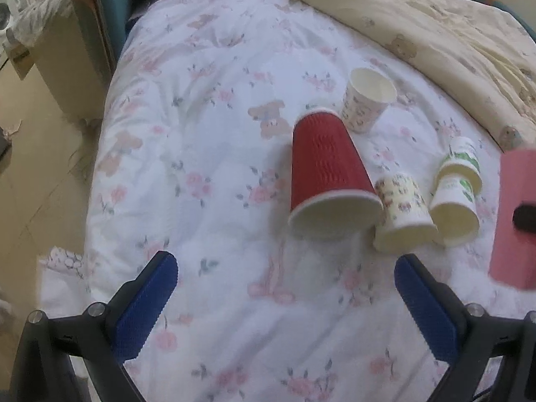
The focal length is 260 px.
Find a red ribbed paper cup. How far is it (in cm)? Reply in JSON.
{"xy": [330, 172], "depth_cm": 21.4}
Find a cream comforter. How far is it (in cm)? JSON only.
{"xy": [430, 10], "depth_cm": 57.4}
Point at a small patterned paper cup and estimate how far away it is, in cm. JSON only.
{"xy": [403, 212], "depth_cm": 22.9}
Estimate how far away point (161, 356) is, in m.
0.165
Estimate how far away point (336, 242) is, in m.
0.264
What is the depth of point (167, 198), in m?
0.244
